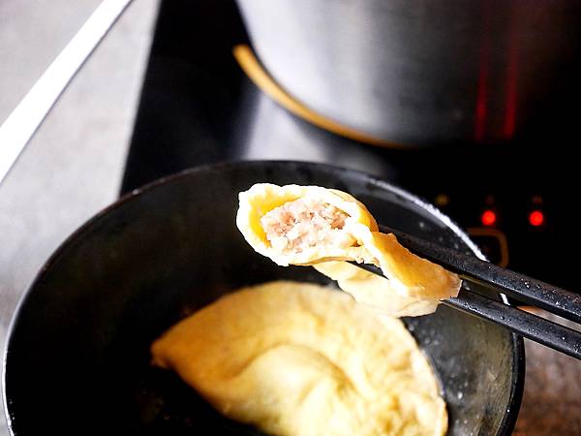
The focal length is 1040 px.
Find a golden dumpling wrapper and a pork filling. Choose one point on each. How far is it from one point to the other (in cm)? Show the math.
Golden dumpling wrapper: pixel (341, 241), depth ≈ 28.9 cm
Pork filling: pixel (306, 227), depth ≈ 29.7 cm
Difference in the image plane ≈ 1.0 cm
Depth difference = 29.7 - 28.9 = 0.8 cm
Straight-line distance = sqrt(difference in the image plane^2 + depth difference^2) = sqrt(1.0^2 + 0.8^2) = 1.3 cm
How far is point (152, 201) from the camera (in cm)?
37.3
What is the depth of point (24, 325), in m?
0.338
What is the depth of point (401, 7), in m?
0.348
